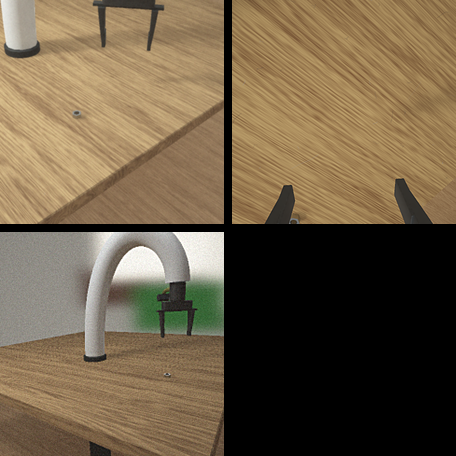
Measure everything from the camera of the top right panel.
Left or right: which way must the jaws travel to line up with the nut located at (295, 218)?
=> Left
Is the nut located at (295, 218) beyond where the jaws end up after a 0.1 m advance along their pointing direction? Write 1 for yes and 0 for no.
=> 0
